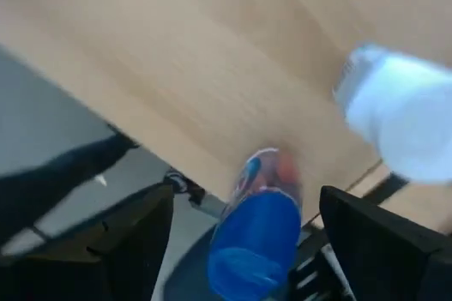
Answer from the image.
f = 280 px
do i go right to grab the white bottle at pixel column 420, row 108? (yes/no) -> Yes.
